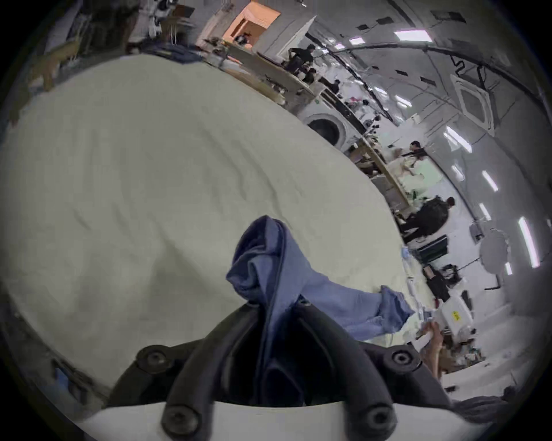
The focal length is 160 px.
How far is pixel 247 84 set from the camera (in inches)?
45.86

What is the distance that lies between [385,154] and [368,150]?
10.697ft

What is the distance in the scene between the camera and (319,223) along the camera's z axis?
38.8 cm

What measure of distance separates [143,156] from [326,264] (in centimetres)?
39.3

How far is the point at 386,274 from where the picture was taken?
521 millimetres

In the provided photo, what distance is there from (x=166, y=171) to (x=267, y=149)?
280 mm

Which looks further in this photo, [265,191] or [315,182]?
[315,182]

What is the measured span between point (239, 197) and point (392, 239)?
94.8 cm

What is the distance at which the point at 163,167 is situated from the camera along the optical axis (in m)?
0.205

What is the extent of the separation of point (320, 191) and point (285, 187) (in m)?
0.156

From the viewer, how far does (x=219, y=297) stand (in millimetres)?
180

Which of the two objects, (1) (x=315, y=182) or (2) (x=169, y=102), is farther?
(1) (x=315, y=182)

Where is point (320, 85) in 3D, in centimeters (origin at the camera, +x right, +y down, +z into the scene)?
(38.6, -117.9, 106.8)

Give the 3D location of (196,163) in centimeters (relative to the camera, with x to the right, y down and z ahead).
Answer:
(-13.6, -9.8, 24.8)

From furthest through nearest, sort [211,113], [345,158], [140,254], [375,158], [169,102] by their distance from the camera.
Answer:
1. [375,158]
2. [345,158]
3. [211,113]
4. [169,102]
5. [140,254]

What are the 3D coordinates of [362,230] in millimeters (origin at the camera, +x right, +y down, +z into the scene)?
(317, 35, 548)

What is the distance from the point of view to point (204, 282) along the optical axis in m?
0.178

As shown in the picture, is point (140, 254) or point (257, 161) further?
point (257, 161)

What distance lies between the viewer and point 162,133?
0.742ft

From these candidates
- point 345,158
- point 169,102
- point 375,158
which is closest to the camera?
point 169,102

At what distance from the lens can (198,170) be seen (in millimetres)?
245

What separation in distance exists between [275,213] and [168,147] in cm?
23.1

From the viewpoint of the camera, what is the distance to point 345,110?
110.9cm
